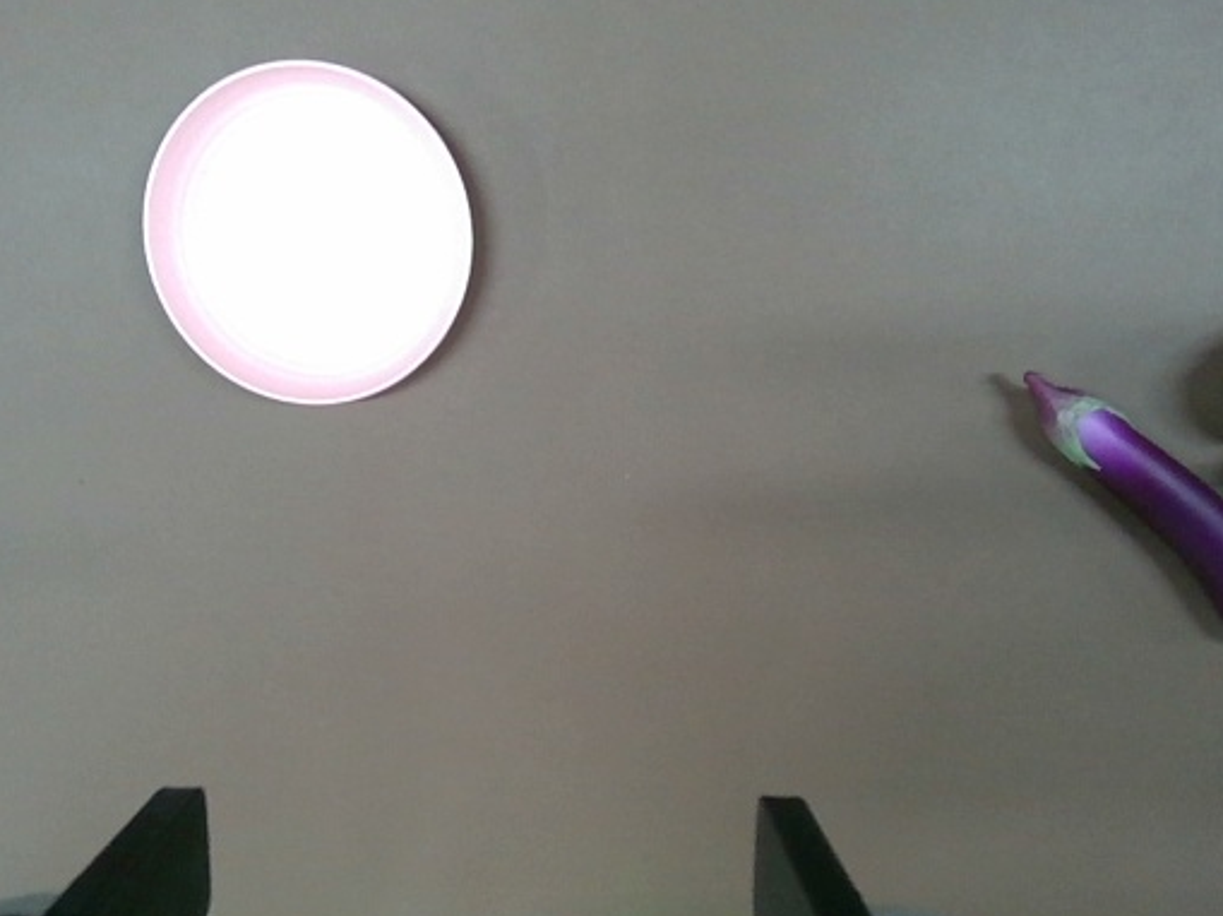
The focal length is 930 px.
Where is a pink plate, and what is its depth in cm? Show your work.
Location: (306, 205)
Opposite edges: (308, 63), (308, 402)
Size in the image = 402 − 63 = 339 px
True size ≈ 19.6 cm
Depth = focal length × true size / size in the image = 930 × 19.6 / 339 = 53.8 cm
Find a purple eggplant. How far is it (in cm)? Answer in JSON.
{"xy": [1092, 433], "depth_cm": 55.6}
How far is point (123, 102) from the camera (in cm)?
56.0
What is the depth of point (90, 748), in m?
0.681
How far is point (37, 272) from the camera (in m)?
0.589
